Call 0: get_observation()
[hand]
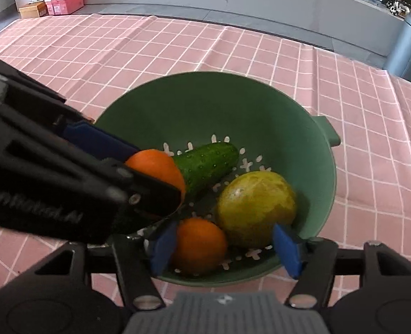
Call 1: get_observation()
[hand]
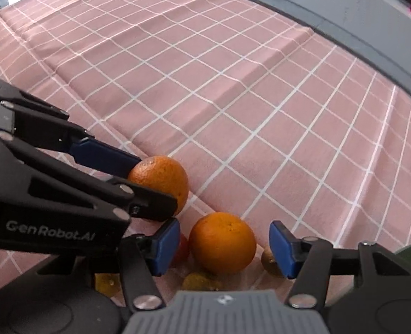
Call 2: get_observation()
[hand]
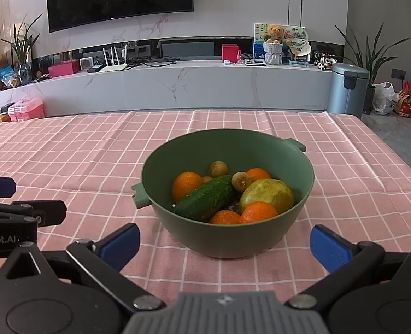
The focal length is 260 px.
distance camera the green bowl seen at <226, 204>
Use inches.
12.6
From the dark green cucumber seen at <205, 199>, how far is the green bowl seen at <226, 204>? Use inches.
1.9
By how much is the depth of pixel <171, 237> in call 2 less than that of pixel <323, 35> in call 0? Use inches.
42.0
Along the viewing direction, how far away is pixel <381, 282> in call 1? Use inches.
2.1
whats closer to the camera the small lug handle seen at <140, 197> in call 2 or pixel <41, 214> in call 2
pixel <41, 214> in call 2
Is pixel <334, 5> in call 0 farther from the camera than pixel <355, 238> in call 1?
Yes.
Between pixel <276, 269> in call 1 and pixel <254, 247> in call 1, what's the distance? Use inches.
1.0
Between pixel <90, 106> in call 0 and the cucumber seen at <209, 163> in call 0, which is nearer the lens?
cucumber seen at <209, 163> in call 0
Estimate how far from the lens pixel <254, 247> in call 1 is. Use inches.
6.4
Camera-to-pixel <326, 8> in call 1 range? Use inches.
47.3
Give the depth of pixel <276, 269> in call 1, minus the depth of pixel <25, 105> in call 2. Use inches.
-61.4
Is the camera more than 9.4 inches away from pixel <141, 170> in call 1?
No.
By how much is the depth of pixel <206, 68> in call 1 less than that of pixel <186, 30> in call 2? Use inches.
58.5
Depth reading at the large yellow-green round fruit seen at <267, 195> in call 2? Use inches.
11.0
